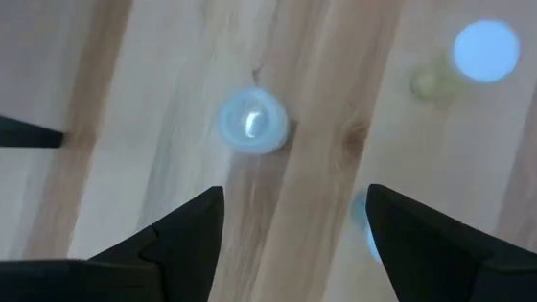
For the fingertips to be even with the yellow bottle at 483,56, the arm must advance 0.038 m.
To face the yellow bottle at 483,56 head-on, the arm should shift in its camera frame up.
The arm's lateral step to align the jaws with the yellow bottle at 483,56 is 0.081 m to the right.
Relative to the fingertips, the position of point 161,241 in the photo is lower.
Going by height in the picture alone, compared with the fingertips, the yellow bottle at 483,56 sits higher.
